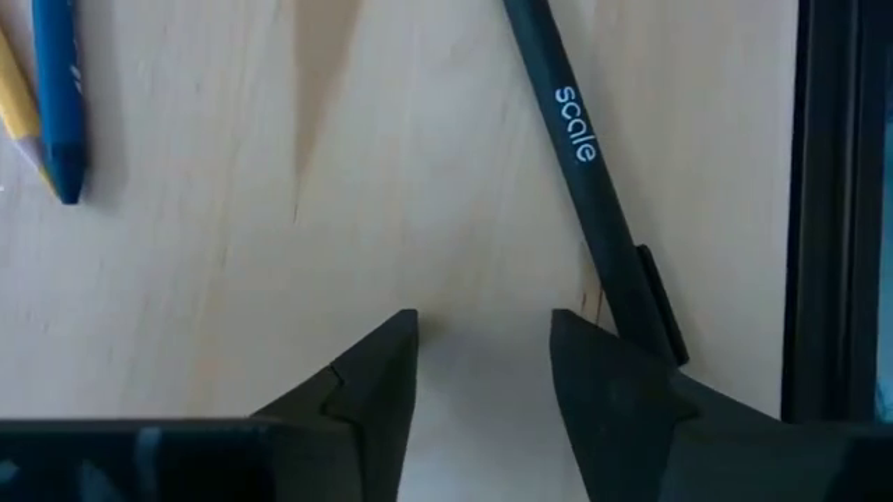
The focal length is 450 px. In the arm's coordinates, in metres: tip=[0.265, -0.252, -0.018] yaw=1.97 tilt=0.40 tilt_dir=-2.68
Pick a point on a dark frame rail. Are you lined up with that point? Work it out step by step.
Dark frame rail: at (837, 209)
Going straight down, the gripper lands at: (491, 333)
Gap right in the image ≈ 0.081 m
Gap up in the image ≈ 0.029 m
Image right, in the arm's axes = (cos(yaw), sin(yaw)) = (cos(1.97), sin(1.97)) = (-0.389, 0.921)
Image up, in the arm's axes = (-sin(yaw), cos(yaw)) = (-0.921, -0.389)
Move = gap right * image right + gap up * image up = 0.081 * (-0.389, 0.921) + 0.029 * (-0.921, -0.389) = (-0.058, 0.063) m
Goal = tip + move = (0.265, -0.252) + (-0.058, 0.063) = (0.207, -0.189) m
Length of the move = sqrt((-0.058)^2 + 0.063^2) = 0.086 m
Lined up (within 0.02 m)? 0.086 >= 0.02, so no
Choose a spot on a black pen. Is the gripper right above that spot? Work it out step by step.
Black pen: at (586, 173)
Going straight down, the gripper lands at: (491, 333)
Gap right in the image ≈ 0.021 m
Gap up in the image ≈ 0.037 m
Image right, in the arm's axes = (cos(yaw), sin(yaw)) = (cos(1.97), sin(1.97)) = (-0.389, 0.921)
Image up, in the arm's axes = (-sin(yaw), cos(yaw)) = (-0.921, -0.389)
Move = gap right * image right + gap up * image up = 0.021 * (-0.389, 0.921) + 0.037 * (-0.921, -0.389) = (-0.042, 0.005) m
Goal = tip + move = (0.265, -0.252) + (-0.042, 0.005) = (0.223, -0.247) m
Length of the move = sqrt((-0.042)^2 + 0.005^2) = 0.042 m
Lined up (within 0.02 m)? 0.042 >= 0.02, so no
